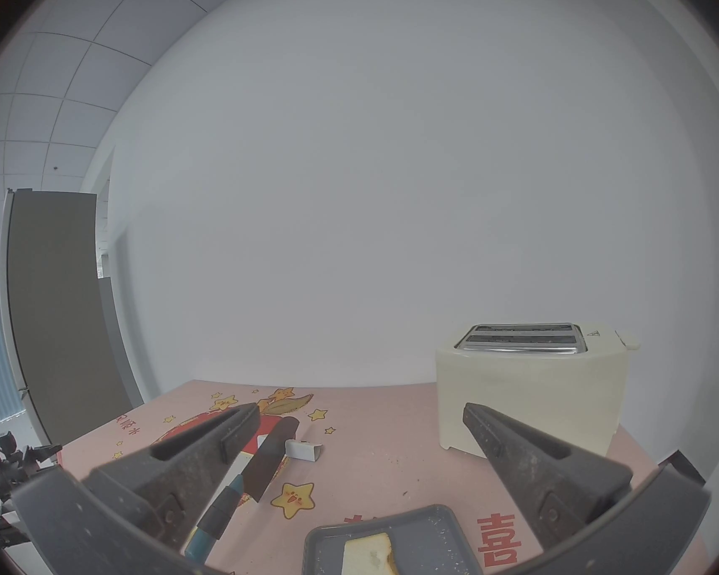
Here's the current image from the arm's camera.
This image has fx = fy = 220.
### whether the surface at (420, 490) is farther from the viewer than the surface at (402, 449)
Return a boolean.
False

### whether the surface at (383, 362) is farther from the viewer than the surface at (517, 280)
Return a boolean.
True

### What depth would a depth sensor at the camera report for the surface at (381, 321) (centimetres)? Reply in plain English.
Its depth is about 47.9 centimeters.

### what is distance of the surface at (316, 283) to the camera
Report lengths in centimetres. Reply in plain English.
Its depth is about 52.0 centimeters.

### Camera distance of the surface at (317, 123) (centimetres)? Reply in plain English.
The camera is 48.7 centimeters from the surface at (317, 123).

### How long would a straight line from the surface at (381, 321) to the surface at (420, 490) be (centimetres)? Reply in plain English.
~33.2 centimeters

